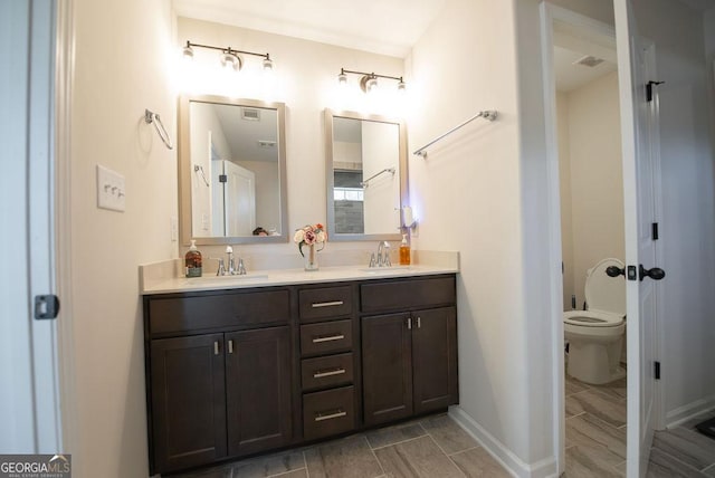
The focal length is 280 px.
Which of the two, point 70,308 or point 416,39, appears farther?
point 416,39

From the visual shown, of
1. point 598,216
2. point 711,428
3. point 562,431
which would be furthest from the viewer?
point 598,216

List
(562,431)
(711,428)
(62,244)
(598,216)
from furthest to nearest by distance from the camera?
1. (598,216)
2. (711,428)
3. (562,431)
4. (62,244)

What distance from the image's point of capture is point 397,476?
4.23ft

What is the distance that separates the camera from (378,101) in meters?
2.20

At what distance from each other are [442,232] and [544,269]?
2.13 feet

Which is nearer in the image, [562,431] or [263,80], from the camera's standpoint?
[562,431]

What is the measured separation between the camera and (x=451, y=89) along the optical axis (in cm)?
170

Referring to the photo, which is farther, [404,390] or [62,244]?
[404,390]

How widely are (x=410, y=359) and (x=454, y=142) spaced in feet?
4.27

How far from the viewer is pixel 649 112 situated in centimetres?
138

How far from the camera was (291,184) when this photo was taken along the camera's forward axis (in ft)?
6.50

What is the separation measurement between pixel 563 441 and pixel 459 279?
86 cm

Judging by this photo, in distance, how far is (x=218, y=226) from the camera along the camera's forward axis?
1.84 metres

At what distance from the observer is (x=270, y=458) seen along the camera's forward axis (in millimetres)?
1420

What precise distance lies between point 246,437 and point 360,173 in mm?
1735

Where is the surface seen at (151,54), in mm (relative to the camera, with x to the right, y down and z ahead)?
(-998, -895, 1352)

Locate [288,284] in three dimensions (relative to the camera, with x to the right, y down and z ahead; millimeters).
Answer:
(-345, 227, 1401)

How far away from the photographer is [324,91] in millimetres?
2059

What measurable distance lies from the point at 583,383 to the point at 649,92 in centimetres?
192

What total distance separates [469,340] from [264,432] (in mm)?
1176

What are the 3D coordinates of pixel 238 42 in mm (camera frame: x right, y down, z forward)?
(-801, -1320, 1881)

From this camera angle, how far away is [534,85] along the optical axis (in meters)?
1.28
